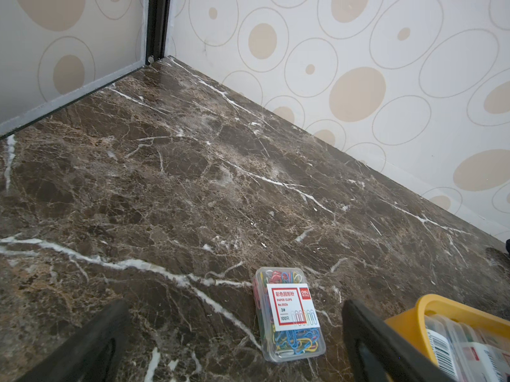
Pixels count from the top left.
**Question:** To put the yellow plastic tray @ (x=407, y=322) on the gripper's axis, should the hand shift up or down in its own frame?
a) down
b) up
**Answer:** a) down

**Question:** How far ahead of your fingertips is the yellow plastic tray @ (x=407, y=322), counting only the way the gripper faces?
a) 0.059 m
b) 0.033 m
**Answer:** a) 0.059 m

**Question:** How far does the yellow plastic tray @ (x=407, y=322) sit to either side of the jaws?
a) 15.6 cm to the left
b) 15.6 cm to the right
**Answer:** b) 15.6 cm to the right

